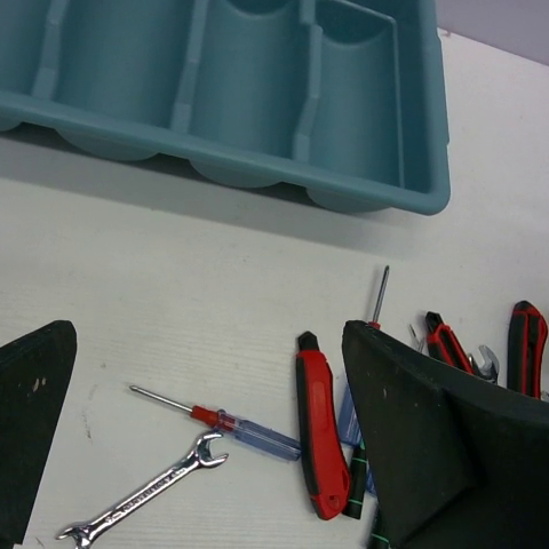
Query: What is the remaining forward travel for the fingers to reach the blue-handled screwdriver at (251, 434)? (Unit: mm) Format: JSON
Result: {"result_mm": 57}
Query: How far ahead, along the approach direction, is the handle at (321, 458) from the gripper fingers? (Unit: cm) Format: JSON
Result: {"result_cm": 4.2}
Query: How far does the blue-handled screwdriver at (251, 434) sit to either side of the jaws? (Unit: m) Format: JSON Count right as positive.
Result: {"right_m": 0.028}
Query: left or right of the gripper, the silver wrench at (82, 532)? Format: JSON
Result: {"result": "left"}
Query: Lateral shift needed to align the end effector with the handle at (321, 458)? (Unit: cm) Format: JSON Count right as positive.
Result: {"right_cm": 8.9}
